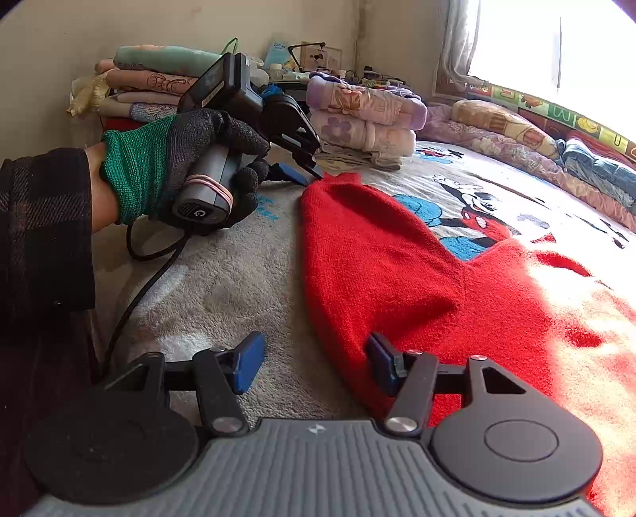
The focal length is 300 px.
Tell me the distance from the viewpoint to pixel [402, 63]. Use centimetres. 160
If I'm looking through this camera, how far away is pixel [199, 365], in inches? 3
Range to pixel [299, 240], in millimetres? 245
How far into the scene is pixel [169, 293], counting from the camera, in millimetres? 180
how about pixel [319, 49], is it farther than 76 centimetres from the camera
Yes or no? yes
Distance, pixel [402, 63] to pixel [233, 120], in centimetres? 200
